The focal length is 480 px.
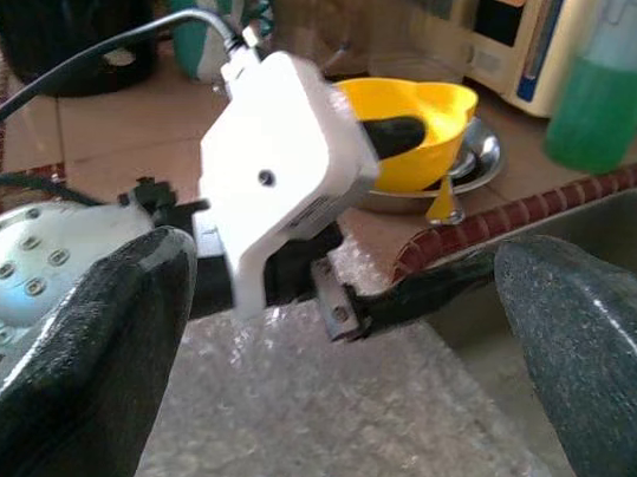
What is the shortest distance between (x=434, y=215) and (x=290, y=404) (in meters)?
0.173

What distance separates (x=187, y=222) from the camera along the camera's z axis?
17.6 cm

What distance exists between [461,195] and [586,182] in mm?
111

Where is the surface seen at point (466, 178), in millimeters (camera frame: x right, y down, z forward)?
(104, -42, 333)

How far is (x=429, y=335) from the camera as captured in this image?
0.217m

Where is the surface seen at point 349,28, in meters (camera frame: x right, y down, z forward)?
(0.030, -0.204, 0.450)

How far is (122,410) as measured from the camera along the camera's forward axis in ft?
0.215

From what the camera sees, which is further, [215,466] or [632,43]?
[632,43]

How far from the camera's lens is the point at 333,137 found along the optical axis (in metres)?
0.126

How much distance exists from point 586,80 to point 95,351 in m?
0.386

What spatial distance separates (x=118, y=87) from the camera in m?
0.464

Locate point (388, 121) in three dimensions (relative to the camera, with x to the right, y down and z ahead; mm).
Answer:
(34, -58, 232)

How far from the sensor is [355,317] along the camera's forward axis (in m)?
0.179

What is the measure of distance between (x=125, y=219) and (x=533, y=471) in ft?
0.567

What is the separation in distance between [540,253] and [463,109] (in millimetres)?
270

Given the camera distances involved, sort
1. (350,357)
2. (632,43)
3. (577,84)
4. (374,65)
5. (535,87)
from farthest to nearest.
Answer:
(374,65)
(535,87)
(577,84)
(632,43)
(350,357)

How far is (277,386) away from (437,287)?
0.080 m

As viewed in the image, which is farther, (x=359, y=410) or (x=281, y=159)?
(x=359, y=410)

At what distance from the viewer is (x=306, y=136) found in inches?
4.99

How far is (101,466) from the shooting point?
2.46 inches

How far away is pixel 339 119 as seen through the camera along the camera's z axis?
135mm

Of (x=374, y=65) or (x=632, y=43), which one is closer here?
(x=632, y=43)

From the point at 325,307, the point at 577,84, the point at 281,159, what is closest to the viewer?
the point at 281,159
